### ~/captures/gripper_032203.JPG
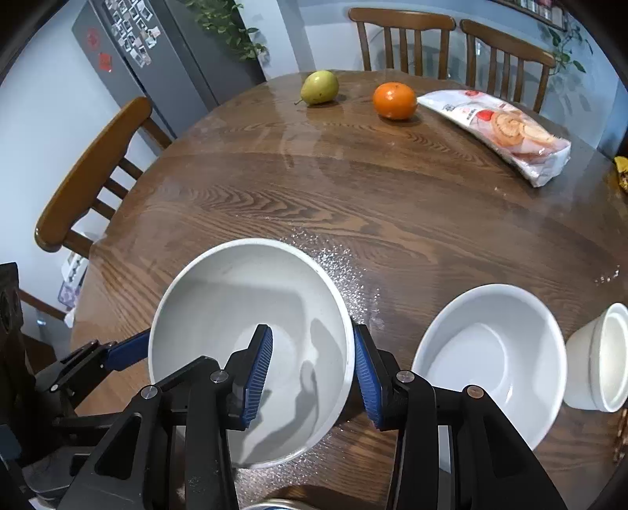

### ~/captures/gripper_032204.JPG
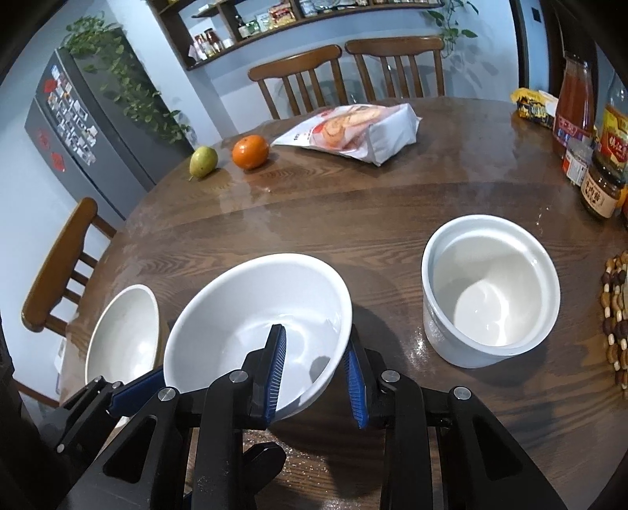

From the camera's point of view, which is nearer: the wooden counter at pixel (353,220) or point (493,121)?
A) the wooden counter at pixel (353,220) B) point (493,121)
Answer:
A
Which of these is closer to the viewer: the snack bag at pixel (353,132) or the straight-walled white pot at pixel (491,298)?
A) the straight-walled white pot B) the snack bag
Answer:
A
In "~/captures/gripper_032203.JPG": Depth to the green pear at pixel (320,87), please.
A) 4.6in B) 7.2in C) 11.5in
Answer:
C
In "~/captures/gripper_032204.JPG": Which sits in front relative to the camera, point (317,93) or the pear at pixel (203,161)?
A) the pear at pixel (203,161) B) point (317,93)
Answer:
A
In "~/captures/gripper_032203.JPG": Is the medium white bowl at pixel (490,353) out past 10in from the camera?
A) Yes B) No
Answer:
B
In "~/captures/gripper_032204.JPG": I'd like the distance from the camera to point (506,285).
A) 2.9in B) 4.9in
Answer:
B
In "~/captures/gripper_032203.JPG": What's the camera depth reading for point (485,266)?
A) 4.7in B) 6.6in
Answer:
B
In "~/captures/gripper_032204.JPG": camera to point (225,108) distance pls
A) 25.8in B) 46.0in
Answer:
B
